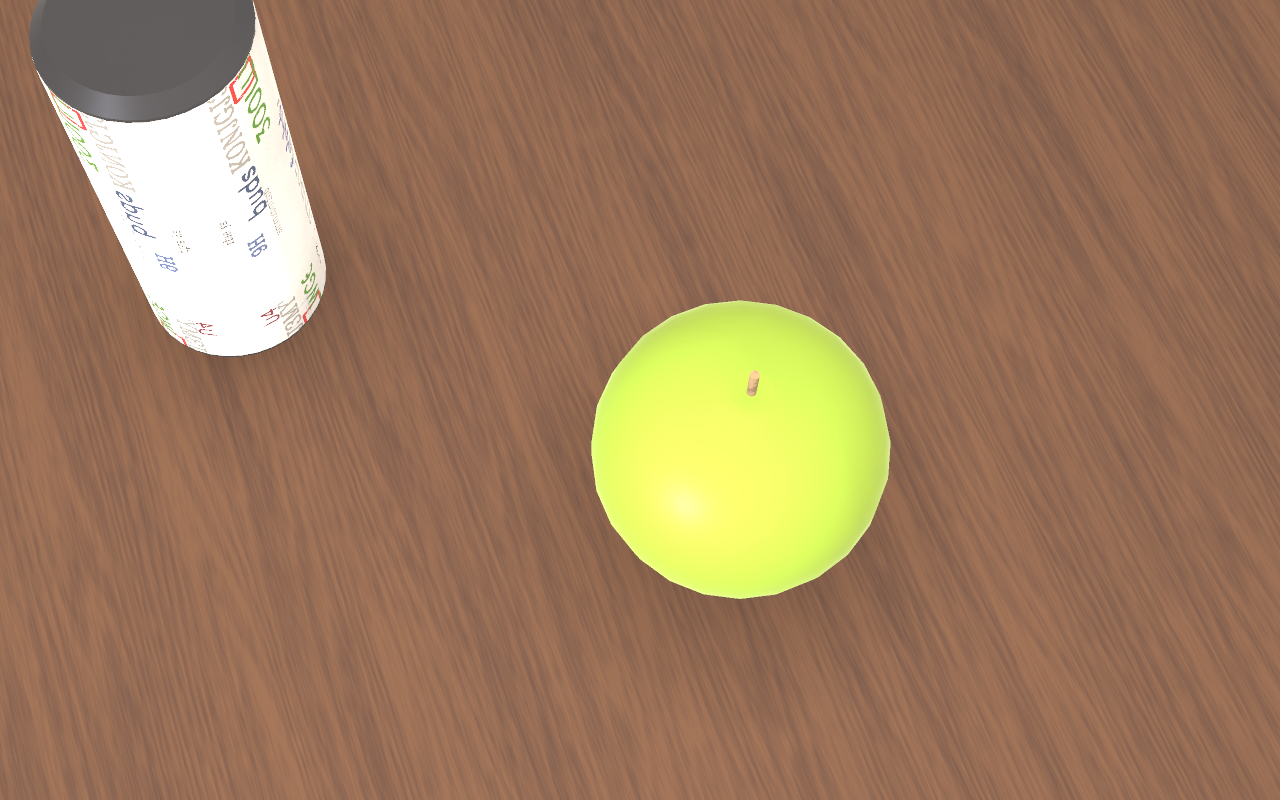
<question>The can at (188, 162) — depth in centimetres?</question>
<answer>43.1 cm</answer>
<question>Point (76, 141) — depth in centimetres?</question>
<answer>43.4 cm</answer>
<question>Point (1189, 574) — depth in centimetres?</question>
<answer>51.1 cm</answer>
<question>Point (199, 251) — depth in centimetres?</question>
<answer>46.9 cm</answer>
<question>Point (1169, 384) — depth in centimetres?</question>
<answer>53.6 cm</answer>
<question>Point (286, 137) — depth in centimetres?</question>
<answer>46.8 cm</answer>
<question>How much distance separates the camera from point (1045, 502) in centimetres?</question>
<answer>51.9 cm</answer>
